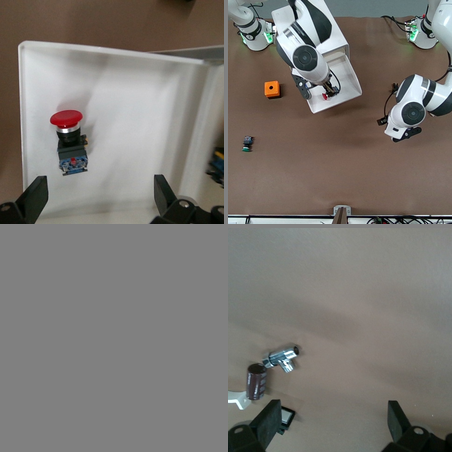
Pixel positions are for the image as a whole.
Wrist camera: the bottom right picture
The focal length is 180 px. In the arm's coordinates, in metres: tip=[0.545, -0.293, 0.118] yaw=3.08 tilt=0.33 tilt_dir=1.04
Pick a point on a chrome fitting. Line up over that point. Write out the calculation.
Chrome fitting: pixel (282, 358)
Going straight down, the gripper lands at: (350, 352)
Offset right in the image ≈ -0.104 m
Offset up in the image ≈ -0.006 m
Image right, in the arm's axes = (cos(yaw), sin(yaw)) = (cos(3.08), sin(3.08)) = (-0.998, 0.062)
Image up, in the arm's axes = (-sin(yaw), cos(yaw)) = (-0.062, -0.998)
Move = offset right × image right + offset up × image up = -0.104 × (-0.998, 0.062) + (-0.006) × (-0.062, -0.998) = (0.104, 0.000) m
Goal = tip + move = (0.545, -0.293) + (0.104, 0.000) = (0.649, -0.293) m
Distance to move = √(0.104² + 0.000²) = 0.104 m
Lined up before moving (within 0.02 m)? 0.104 ≥ 0.02, so no
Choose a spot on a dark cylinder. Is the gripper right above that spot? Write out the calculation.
Dark cylinder: pixel (256, 381)
Going straight down, the gripper lands at: (350, 352)
Offset right in the image ≈ -0.156 m
Offset up in the image ≈ -0.051 m
Image right, in the arm's axes = (cos(yaw), sin(yaw)) = (cos(3.08), sin(3.08)) = (-0.998, 0.062)
Image up, in the arm's axes = (-sin(yaw), cos(yaw)) = (-0.062, -0.998)
Move = offset right × image right + offset up × image up = -0.156 × (-0.998, 0.062) + (-0.051) × (-0.062, -0.998) = (0.159, 0.041) m
Goal = tip + move = (0.545, -0.293) + (0.159, 0.041) = (0.704, -0.252) m
Distance to move = √(0.159² + 0.041²) = 0.164 m
Lined up (within 0.02 m)? 0.164 ≥ 0.02, so no
